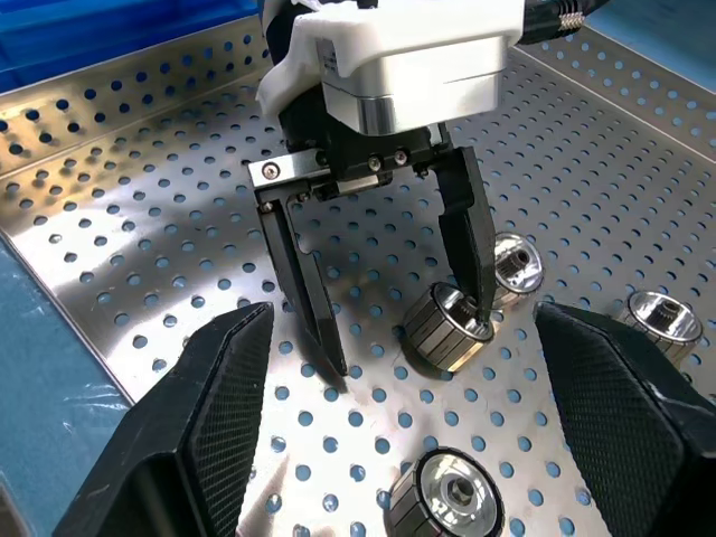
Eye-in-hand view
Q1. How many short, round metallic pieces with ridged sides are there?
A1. Four

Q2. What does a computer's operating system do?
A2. It manages the computer's hardware and lets other programs run on it.

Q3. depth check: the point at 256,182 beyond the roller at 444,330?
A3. No.

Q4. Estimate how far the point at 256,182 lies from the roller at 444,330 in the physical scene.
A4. 9.7 centimetres.

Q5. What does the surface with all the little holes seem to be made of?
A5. It seems to be made of shiny, silvery metal.

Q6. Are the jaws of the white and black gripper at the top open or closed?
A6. They are open, with a wide gap between them.

